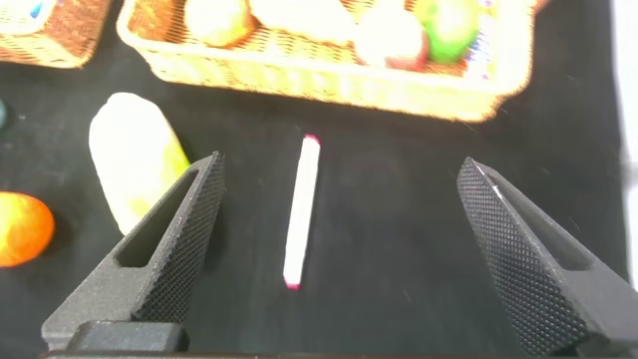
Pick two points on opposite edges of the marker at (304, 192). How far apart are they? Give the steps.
True span ~ 16.0 cm
Edges: (290, 288), (313, 135)
Span in the image = sqrt((313 - 290)**2 + (288 - 135)**2) = 155 px
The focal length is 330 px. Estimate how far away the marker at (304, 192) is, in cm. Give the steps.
Depth = focal length * true span / span in the image = 330 * 16.0 / 155 = 34.1 cm
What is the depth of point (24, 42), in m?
0.350
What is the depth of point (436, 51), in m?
0.323
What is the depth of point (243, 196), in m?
0.345
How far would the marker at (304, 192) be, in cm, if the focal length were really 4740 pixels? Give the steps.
Depth = focal length * true span / span in the image = 4740 * 16.0 / 155 = 489.3 cm
